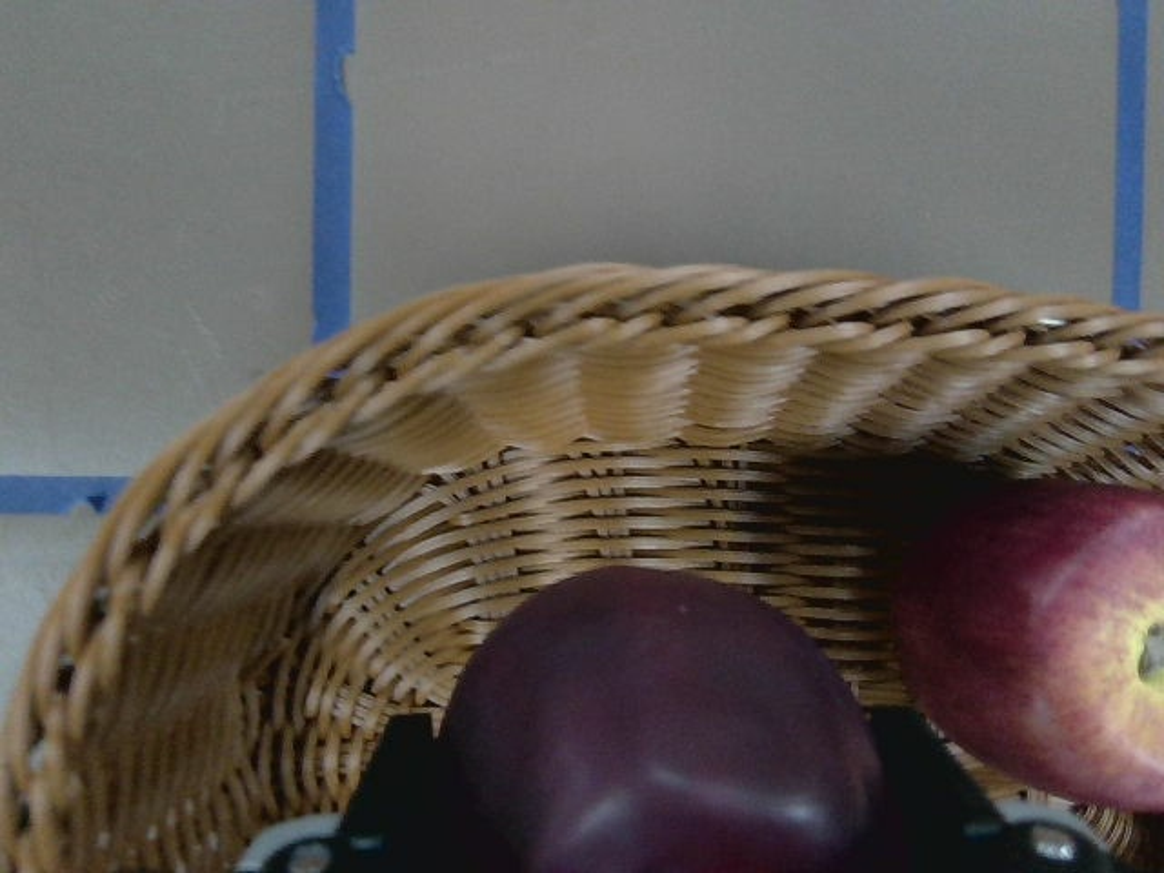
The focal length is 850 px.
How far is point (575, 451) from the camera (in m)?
0.216
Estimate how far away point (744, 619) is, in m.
0.157
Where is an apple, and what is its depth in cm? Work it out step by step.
Location: (1028, 601)
Opposite edges: (1027, 481), (1027, 782)
Span in pixels = 782 - 481 = 301 px
True span: about 6.9 cm
Depth = focal length * true span / span in pixels = 850 * 6.9 / 301 = 19.5 cm
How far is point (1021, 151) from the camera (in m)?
0.250
